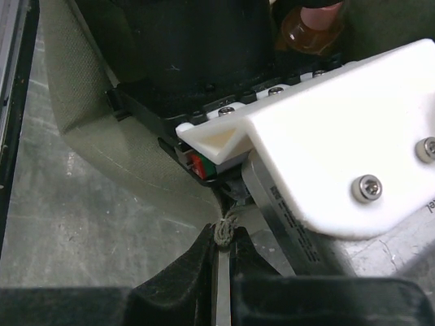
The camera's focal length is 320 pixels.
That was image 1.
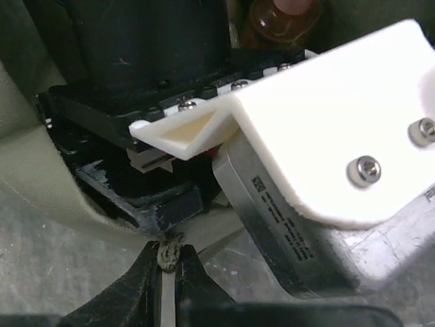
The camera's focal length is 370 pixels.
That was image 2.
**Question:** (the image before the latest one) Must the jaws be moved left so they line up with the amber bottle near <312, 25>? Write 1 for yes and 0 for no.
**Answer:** 0

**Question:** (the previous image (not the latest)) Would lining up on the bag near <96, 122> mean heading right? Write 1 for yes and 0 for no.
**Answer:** 0

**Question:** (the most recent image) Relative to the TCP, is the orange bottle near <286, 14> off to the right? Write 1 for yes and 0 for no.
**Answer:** 1

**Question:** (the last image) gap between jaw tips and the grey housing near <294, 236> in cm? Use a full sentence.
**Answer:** The gap between the jaw tips and the grey housing near <294, 236> is about 7.1 cm.

